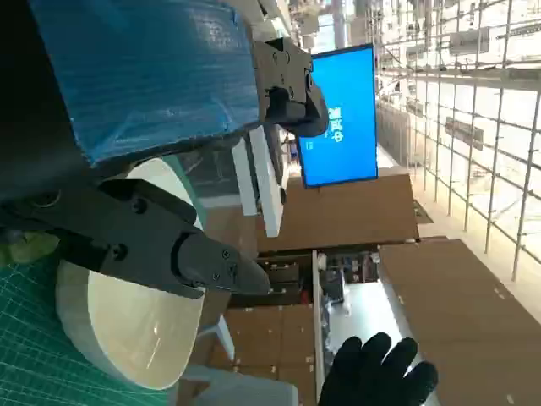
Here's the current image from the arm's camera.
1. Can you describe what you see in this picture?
My dark gripper, with blue tape near it, is over a cream-coloured bowl on a green gridded mat, with a lit blue screen, brown panels, a black-gloved hand and a wire mesh fence also in view.
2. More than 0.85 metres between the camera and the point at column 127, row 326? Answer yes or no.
No
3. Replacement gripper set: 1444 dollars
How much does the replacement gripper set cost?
1444 dollars
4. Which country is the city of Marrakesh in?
Marrakesh is in Morocco.
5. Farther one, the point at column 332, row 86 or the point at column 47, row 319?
The point at column 332, row 86
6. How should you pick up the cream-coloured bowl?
Grip it gently by the rim and keep it level as it's lifted.
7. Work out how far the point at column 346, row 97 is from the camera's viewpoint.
~1.43 metres
